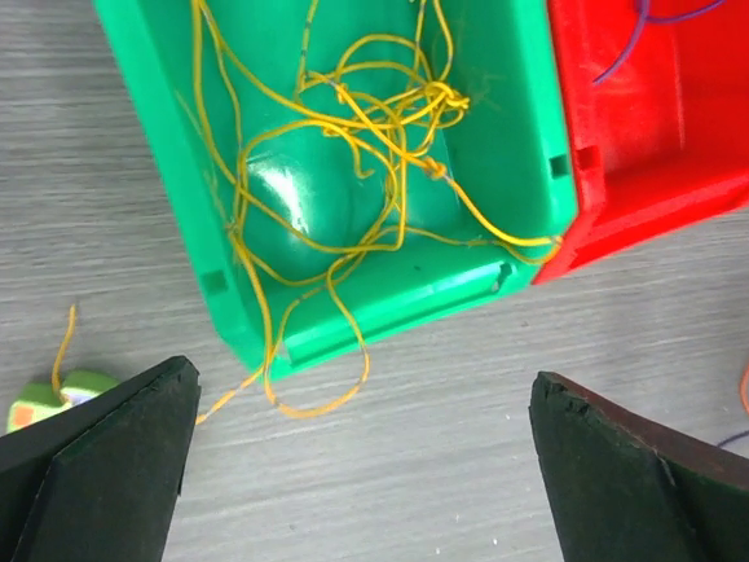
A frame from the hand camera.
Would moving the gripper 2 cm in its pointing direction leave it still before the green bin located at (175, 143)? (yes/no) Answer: yes
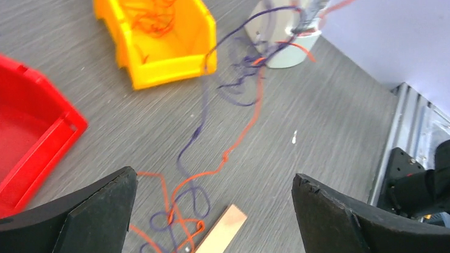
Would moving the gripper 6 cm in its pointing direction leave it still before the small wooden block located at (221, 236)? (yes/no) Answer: no
